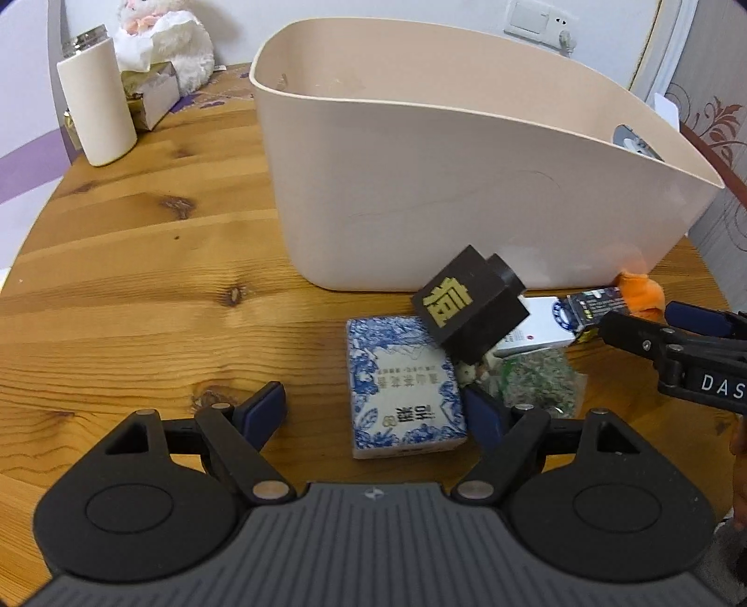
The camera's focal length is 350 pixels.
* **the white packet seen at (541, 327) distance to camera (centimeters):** 18
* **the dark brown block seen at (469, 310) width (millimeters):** 46
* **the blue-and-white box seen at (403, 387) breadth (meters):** 0.05
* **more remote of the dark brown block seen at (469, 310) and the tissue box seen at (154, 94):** tissue box
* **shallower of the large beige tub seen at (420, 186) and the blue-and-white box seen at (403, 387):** large beige tub
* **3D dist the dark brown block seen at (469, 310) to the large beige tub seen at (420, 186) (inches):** 2
